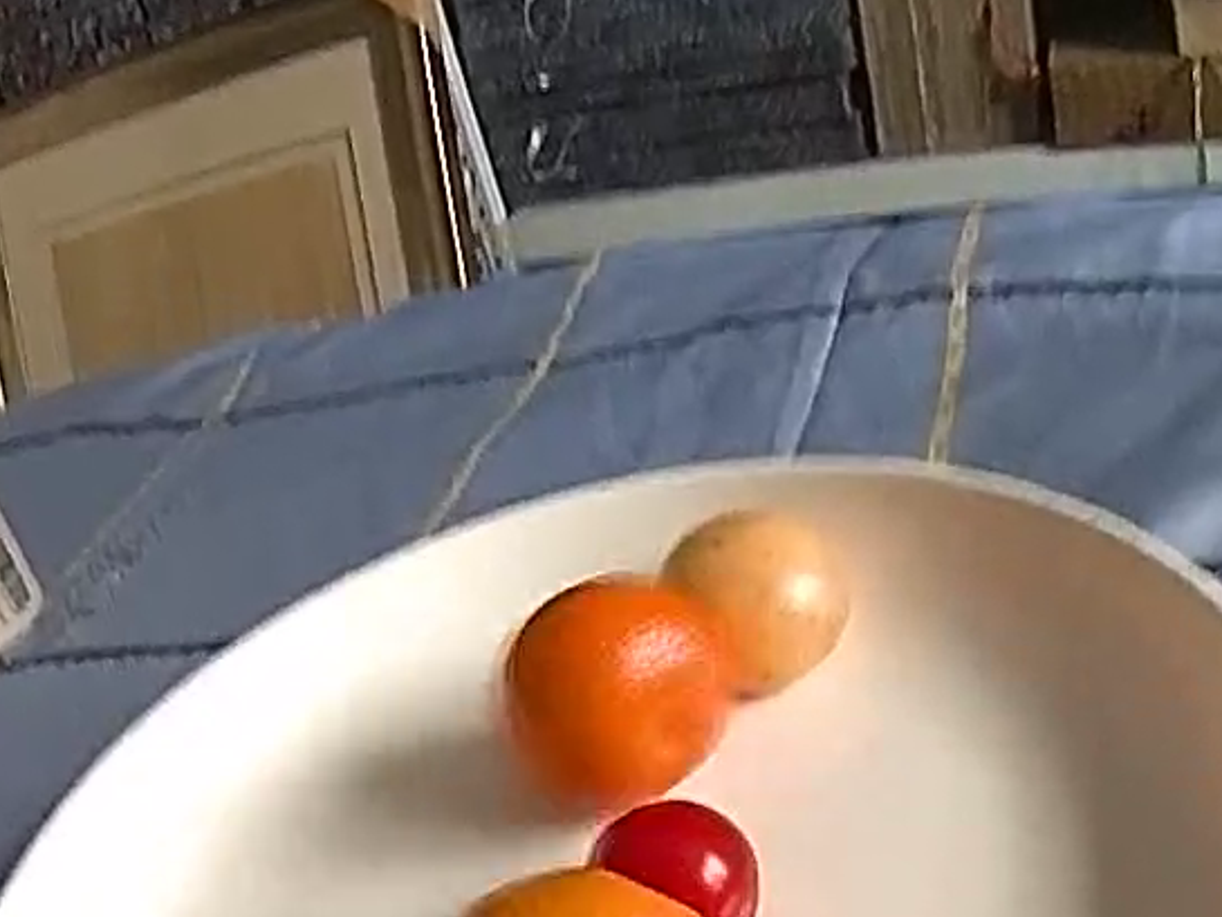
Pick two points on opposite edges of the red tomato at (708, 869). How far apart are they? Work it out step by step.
Real size ≈ 2.9 cm
Opposite edges: (620, 816), (760, 901)
Apparent size = √((760 - 620)² + (901 - 816)²) = 164 px
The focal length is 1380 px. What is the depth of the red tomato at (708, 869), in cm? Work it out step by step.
Depth = focal length × real size / apparent size = 1380 × 2.9 / 164 = 24.4 cm
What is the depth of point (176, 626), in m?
0.413
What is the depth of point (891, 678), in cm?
29.7
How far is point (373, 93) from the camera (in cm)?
119.6
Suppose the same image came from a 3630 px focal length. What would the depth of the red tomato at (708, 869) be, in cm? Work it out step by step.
Depth = focal length × real size / apparent size = 3630 × 2.9 / 164 = 64.2 cm
